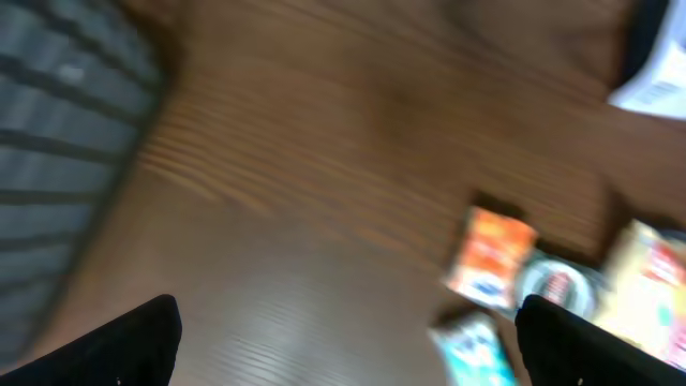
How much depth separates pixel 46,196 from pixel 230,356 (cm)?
8.0

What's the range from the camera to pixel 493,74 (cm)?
32.8

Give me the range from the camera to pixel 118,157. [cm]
29.5

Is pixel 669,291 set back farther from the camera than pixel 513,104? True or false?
false

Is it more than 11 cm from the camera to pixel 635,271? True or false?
true

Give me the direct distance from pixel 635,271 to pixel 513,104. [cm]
16.8

